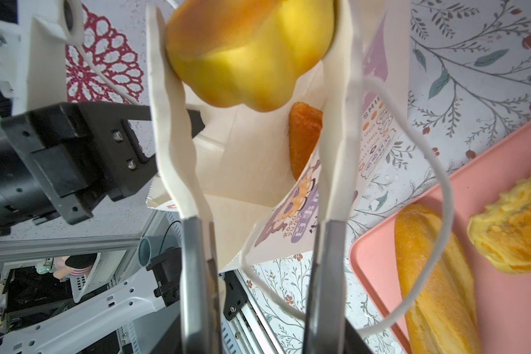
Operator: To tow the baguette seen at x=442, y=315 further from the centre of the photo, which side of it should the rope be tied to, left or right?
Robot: right
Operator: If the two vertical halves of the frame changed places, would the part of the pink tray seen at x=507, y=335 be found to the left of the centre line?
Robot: yes
